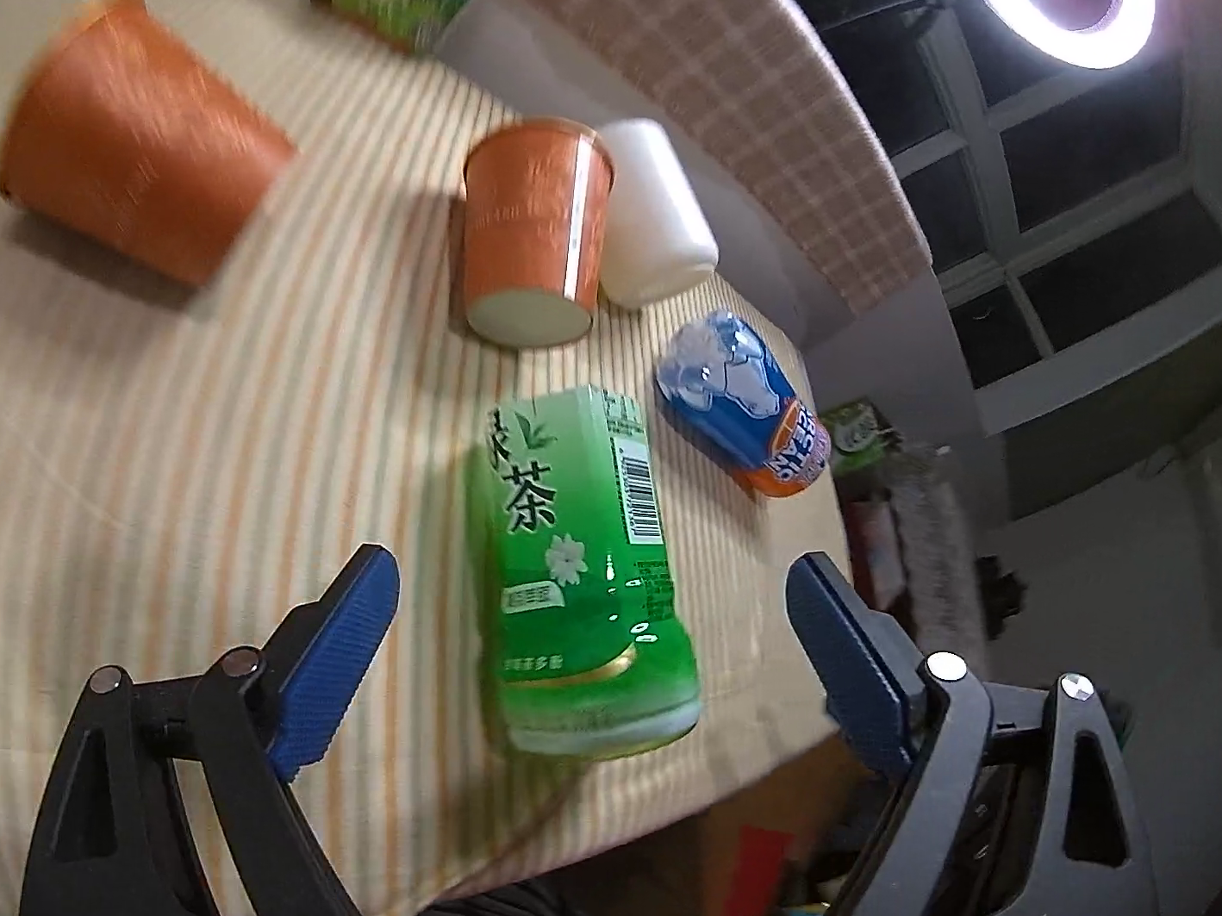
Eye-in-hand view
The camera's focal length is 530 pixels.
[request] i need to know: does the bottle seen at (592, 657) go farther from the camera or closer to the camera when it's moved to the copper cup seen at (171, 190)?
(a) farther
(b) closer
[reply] (b)
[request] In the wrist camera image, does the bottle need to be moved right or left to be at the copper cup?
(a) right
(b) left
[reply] (b)
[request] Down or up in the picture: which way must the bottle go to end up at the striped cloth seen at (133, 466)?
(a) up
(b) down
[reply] (a)
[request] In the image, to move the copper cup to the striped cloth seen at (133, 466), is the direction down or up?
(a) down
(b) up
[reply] (a)
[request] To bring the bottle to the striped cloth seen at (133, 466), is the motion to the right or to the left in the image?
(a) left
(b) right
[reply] (a)
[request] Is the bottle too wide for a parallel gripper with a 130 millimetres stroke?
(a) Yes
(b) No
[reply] (b)
